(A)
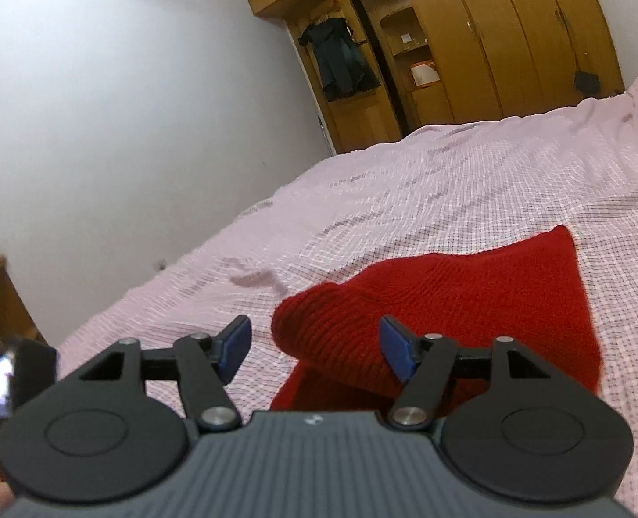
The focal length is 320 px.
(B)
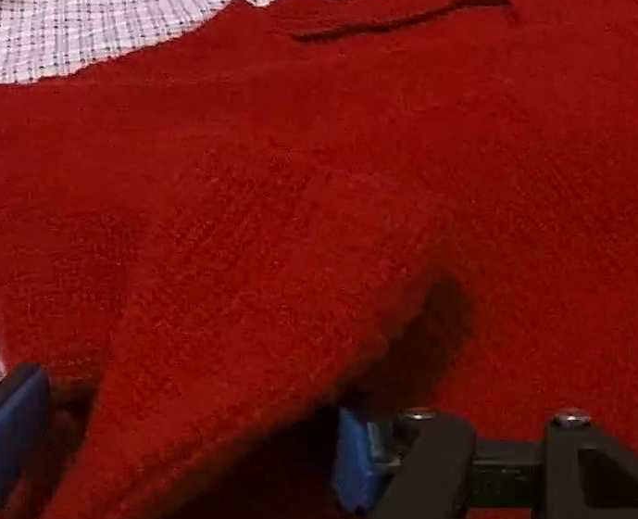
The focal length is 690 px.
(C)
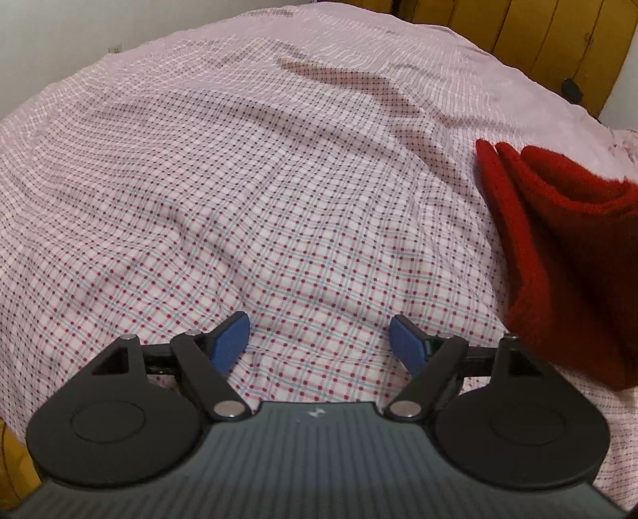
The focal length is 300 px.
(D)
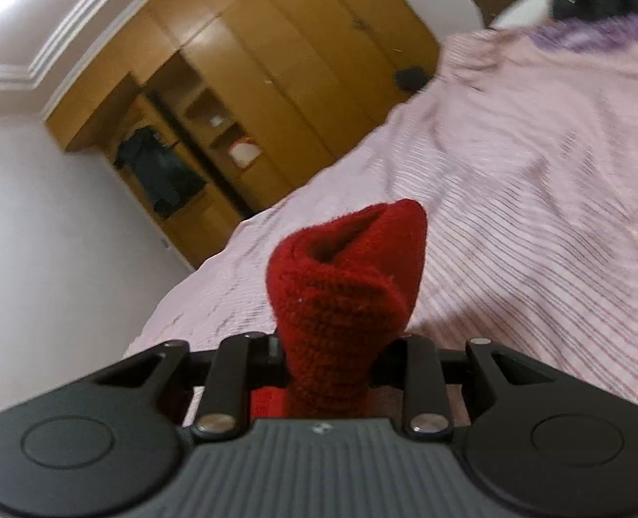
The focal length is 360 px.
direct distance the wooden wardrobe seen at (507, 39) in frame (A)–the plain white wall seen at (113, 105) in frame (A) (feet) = 9
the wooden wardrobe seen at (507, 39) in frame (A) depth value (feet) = 6
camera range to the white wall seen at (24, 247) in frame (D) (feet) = 6
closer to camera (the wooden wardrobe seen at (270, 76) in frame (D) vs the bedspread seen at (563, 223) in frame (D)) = bedspread
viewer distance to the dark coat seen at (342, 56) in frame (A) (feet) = 9
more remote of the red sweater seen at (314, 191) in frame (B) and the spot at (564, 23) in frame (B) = spot at (564, 23) in frame (B)
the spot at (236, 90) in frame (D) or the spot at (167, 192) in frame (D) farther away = spot at (167, 192) in frame (D)
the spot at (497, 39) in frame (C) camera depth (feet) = 5
